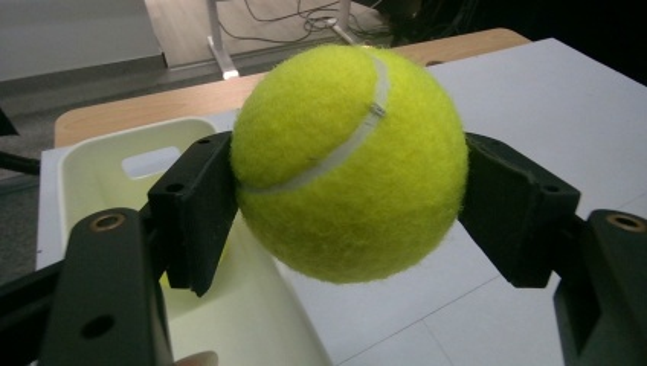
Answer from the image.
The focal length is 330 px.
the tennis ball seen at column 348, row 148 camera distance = 3.0 inches
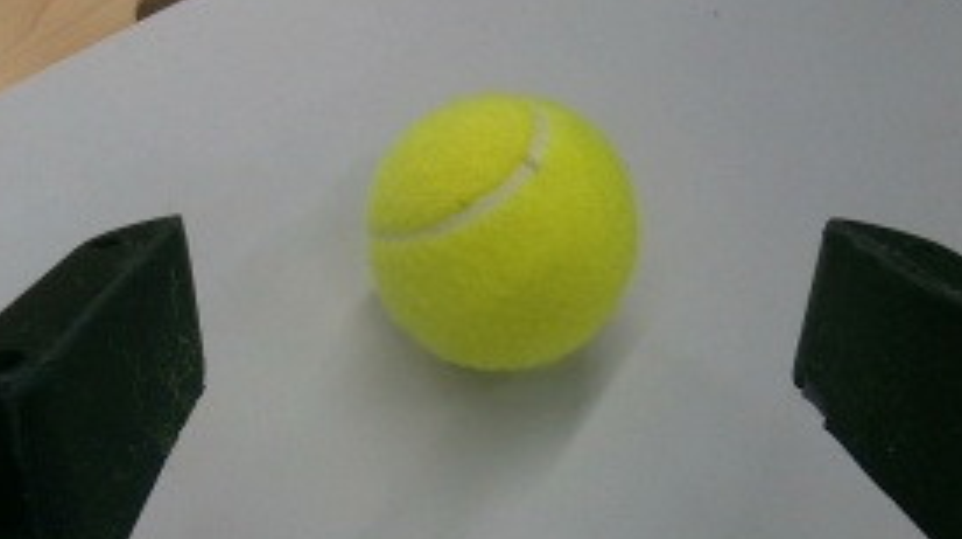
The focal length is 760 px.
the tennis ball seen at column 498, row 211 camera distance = 6.2 inches
